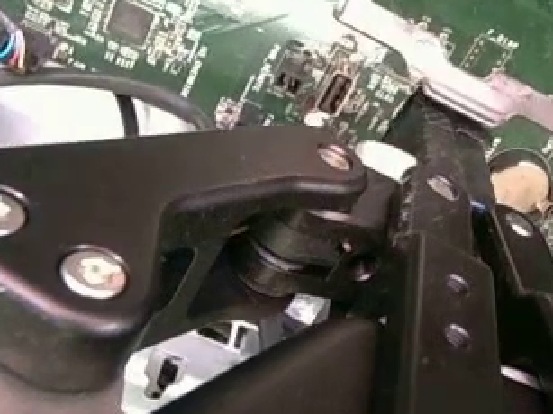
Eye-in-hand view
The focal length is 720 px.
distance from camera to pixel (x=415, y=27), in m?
0.189 meters.

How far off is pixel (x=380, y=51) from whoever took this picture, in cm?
I'd estimate 19.8 centimeters.

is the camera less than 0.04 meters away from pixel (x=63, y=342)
No.

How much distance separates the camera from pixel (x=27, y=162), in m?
Pixel (x=27, y=162) sits about 0.083 meters away.

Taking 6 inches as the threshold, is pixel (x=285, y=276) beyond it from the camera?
No.

